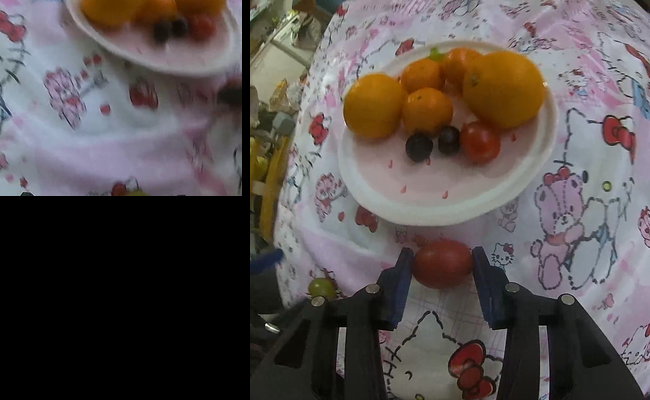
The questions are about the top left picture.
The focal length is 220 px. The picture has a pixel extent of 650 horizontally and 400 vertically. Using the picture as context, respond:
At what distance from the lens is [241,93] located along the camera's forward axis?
0.496 ft

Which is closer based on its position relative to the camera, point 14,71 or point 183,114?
point 14,71

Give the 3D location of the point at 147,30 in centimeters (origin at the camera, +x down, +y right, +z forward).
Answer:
(-7.2, 2.9, 22.6)

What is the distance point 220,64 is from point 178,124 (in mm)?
73

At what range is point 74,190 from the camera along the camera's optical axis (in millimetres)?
137

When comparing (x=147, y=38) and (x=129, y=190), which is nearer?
(x=129, y=190)

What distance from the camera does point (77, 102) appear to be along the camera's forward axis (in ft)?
0.551

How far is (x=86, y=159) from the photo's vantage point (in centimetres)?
14.9

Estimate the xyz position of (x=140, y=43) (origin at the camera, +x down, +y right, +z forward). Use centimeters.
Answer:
(-5.5, 2.0, 21.5)

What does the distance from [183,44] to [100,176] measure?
6.35 inches

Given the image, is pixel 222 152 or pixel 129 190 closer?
pixel 129 190

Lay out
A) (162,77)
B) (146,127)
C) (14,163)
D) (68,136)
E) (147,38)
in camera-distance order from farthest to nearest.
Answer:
(147,38) → (162,77) → (146,127) → (68,136) → (14,163)

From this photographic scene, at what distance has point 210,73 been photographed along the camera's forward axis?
0.587 ft

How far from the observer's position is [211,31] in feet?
0.716

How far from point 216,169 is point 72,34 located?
0.571ft

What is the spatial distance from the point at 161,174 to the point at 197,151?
41 mm

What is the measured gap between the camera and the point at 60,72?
0.176 meters

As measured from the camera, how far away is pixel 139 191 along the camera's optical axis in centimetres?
14.6

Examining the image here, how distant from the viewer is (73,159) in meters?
0.146

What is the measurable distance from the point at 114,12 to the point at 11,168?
0.494 ft

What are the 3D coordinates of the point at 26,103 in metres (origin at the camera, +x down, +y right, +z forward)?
(0.002, -0.070, 0.155)

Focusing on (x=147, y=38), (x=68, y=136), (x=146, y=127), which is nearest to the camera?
(x=68, y=136)

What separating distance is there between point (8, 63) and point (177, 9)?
7.70 inches
